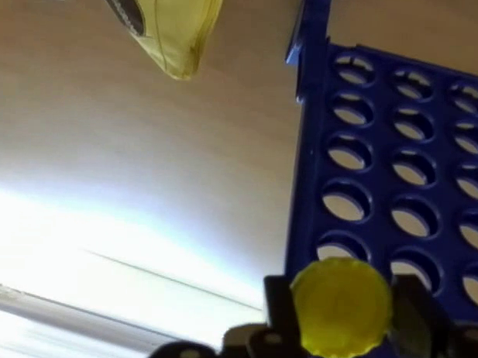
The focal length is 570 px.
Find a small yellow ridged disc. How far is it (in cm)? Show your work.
Location: (340, 289)
Edge pixels: (334, 257), (353, 357)
Size in the image = √((353 − 334)² + (357 − 257)²) = 102 px
True size ≈ 3.0 cm
Distance from the camera = focal length × true size / size in the image = 570 × 3.0 / 102 = 16.8 cm
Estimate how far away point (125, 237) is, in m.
0.67
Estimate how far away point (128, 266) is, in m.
0.76
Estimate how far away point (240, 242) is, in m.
0.63
